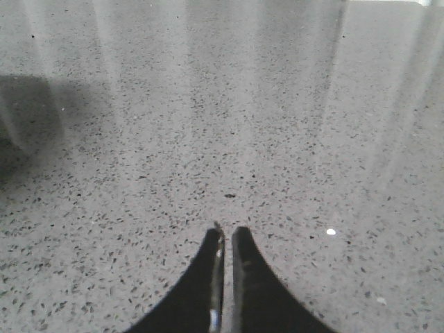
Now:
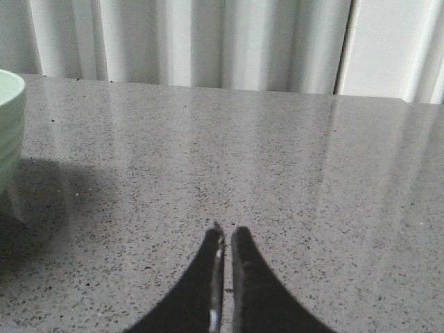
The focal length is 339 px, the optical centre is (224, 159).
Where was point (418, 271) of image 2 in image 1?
[431, 172]
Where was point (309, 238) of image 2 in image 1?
[313, 144]
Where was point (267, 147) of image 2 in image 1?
[269, 56]
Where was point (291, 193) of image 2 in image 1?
[295, 101]
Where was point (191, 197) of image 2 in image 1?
[187, 108]
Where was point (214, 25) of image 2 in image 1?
out of view
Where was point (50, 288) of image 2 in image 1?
[40, 199]
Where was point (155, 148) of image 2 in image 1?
[146, 61]
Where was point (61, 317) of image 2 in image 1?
[52, 226]
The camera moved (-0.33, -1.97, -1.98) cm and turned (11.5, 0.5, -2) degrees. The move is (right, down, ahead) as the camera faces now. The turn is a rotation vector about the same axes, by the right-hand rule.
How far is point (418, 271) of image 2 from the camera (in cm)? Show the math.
Same point in image 1: (431, 172)
Lens distortion: small
Corrected for the turn = (431, 172) rotated by (-11.5, -0.5, 2) degrees = (431, 249)
Shift in y = 249 − 271 = -22 px
Pixels from centre = 249 − 159 = 90 px
Depth = (focal length × move down − pixels from centre × move ahead) / shift = (339 × (-1.97) − 90 × (-1.98)) / (-22) = (-667.83 − (-178.2)) / (-22) = -489.63 / (-22) = 22.3 cm
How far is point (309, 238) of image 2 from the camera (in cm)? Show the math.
Same point in image 1: (313, 144)
Lens distortion: small
Corrected for the turn = (313, 144) rotated by (-11.5, -0.5, 2) degrees = (310, 216)
Shift in y = 216 − 238 = -22 px
Pixels from centre = 216 − 159 = 57 px
Depth = (focal length × move down − pixels from centre × move ahead) / shift = (339 × (-1.97) − 57 × (-1.98)) / (-22) = (-667.83 − (-112.86)) / (-22) = -554.97 / (-22) = 25.2 cm
